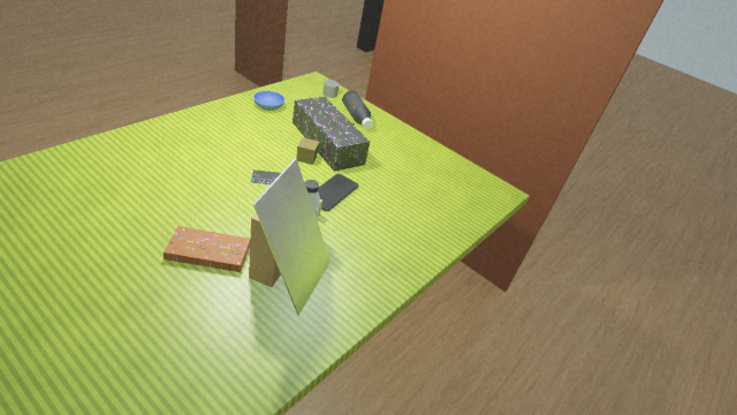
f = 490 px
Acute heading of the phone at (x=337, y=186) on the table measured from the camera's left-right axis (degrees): 58
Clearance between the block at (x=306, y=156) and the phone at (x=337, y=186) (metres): 0.071
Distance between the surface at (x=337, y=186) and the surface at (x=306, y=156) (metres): 0.127
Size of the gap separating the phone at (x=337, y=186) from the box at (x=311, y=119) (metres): 0.018
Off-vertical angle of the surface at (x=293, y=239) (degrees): 24
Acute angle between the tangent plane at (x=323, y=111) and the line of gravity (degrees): 90
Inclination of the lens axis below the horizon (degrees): 39
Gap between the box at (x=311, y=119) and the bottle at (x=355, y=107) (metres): 0.077
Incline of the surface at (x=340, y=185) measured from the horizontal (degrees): 0
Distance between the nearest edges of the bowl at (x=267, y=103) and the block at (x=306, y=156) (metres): 0.199
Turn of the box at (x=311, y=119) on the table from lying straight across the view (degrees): 58
